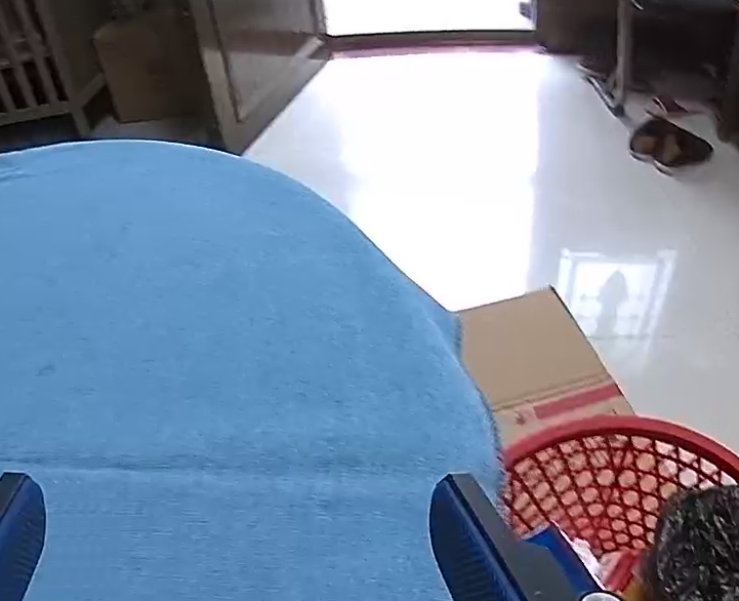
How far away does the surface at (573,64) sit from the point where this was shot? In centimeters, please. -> 220.6 centimeters
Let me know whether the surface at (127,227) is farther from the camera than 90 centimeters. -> no
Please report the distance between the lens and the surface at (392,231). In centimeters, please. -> 145.2 centimeters
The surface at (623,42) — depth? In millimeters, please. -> 1664 millimeters
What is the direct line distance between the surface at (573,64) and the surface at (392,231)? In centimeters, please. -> 129.2 centimeters
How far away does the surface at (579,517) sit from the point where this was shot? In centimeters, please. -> 39.2 centimeters
